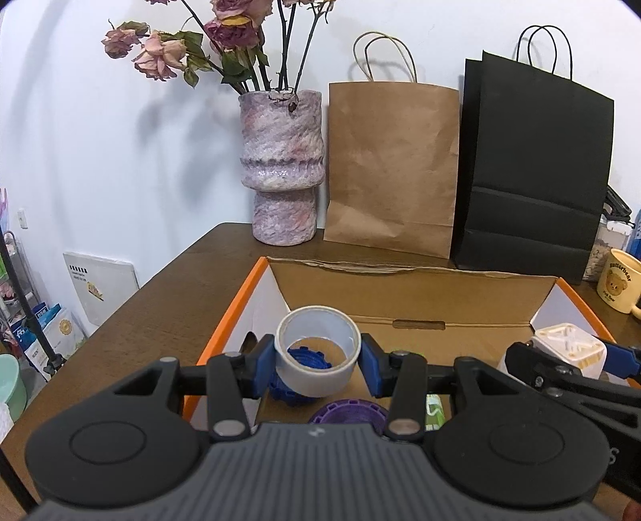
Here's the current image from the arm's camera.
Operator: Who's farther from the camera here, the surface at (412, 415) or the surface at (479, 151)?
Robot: the surface at (479, 151)
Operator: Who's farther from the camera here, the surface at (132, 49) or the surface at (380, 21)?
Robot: the surface at (132, 49)
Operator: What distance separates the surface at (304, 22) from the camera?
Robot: 39.4 centimetres
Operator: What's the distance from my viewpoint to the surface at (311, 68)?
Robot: 43.7 centimetres
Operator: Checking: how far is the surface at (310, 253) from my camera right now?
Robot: 46.6 centimetres
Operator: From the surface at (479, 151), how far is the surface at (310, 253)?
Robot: 29.7 centimetres
